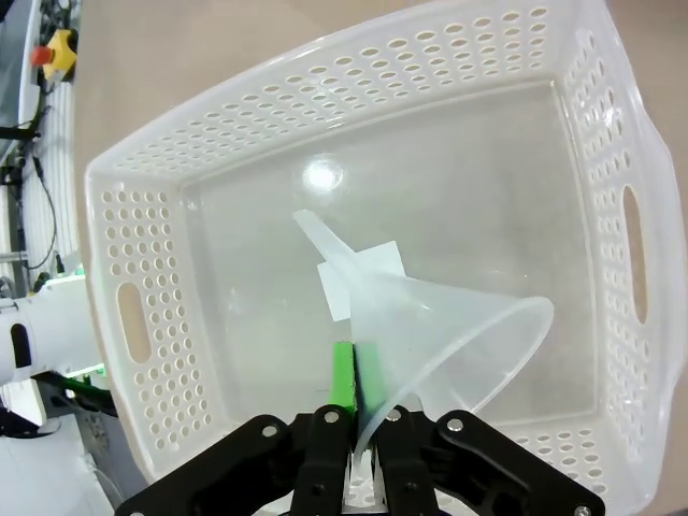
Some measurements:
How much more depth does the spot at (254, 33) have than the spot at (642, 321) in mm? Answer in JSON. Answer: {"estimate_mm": 112}
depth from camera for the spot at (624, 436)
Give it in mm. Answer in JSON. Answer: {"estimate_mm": 142}
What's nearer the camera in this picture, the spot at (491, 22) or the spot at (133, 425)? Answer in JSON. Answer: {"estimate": "spot at (491, 22)"}
